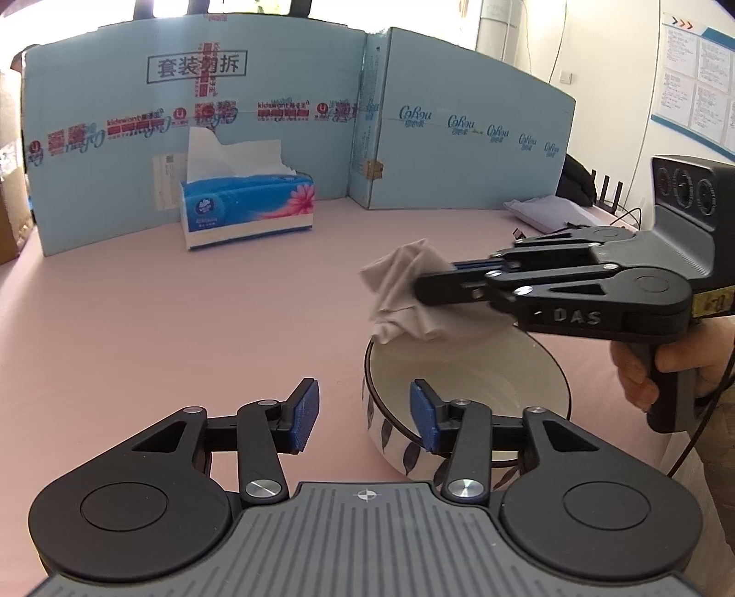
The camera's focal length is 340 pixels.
the depth at point column 273, row 509?
roughly 49 mm
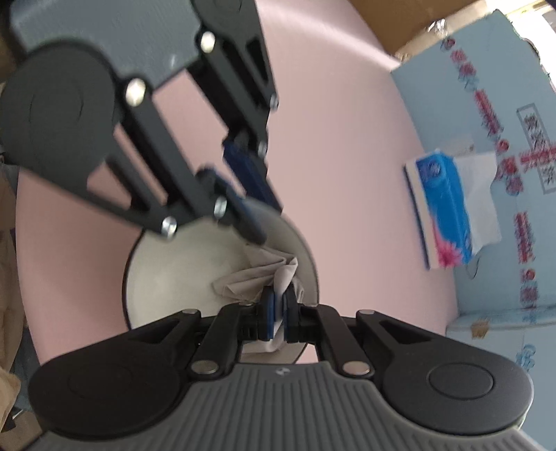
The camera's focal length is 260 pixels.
the depth at point column 389, row 325?
roughly 83 mm
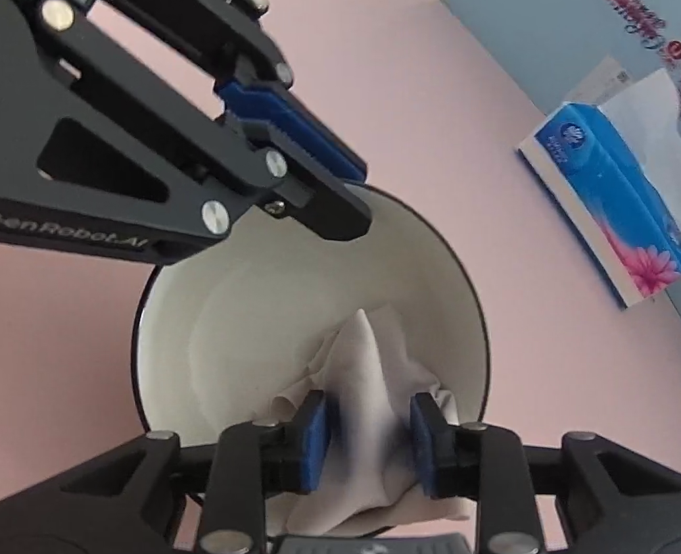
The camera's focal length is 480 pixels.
the depth at point column 643, row 406?
roughly 287 mm
